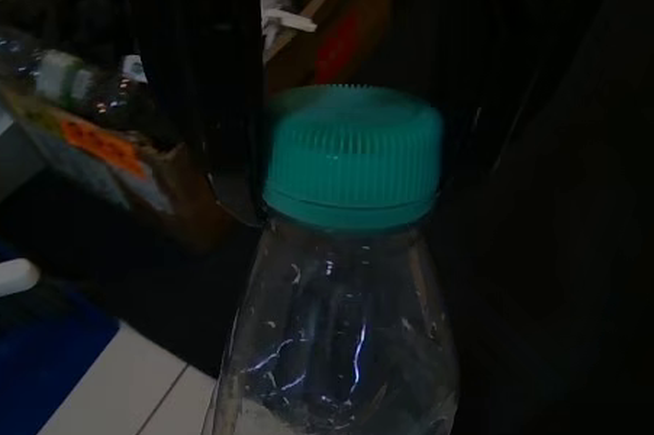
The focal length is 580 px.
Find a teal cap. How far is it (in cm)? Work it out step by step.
Location: (354, 164)
Endpoints: (271, 154), (439, 162)
Span in the image = sqrt((439 - 271)^2 + (162 - 154)^2) = 168 px
True span: about 2.4 cm
Distance = focal length * true span / span in the image = 580 * 2.4 / 168 = 8.3 cm
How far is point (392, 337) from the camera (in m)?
0.098
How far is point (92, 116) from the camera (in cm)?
62.6
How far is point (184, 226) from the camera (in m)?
0.674
